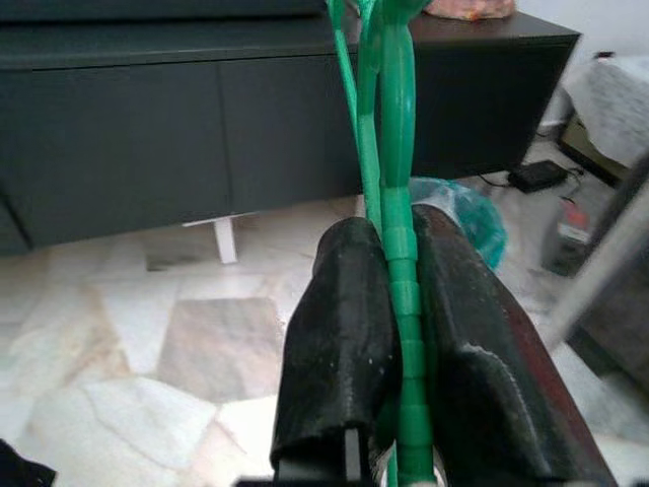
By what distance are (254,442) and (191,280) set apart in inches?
17.20

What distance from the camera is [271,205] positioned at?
0.890 meters

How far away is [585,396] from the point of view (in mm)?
894

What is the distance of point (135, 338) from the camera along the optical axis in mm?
892

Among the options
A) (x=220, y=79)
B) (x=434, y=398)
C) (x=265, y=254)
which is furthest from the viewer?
(x=265, y=254)

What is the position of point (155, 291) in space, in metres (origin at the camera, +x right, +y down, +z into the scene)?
(-0.406, 0.131, 0.991)

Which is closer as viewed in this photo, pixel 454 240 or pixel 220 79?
pixel 454 240

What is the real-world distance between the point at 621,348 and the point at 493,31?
0.686m

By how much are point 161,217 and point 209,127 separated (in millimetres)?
216

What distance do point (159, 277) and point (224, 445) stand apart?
1.498 ft

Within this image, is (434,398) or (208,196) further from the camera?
(208,196)

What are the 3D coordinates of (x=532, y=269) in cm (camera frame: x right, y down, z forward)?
(61.3, 9.2, 118.6)

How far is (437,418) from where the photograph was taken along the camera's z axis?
62 mm

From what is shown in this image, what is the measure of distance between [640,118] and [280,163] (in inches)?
46.55

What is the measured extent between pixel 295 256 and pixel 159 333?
39.9 cm

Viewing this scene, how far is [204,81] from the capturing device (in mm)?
671

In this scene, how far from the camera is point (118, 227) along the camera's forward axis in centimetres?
80.1

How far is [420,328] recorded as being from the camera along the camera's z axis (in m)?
0.067

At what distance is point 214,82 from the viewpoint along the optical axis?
67.8 cm

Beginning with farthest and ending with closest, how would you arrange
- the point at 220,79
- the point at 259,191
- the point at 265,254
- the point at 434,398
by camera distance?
the point at 265,254 → the point at 259,191 → the point at 220,79 → the point at 434,398

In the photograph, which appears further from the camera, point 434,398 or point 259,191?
point 259,191

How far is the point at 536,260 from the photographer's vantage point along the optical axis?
47.74 inches

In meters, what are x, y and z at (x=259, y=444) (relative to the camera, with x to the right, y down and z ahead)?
(-0.118, 0.384, 0.755)
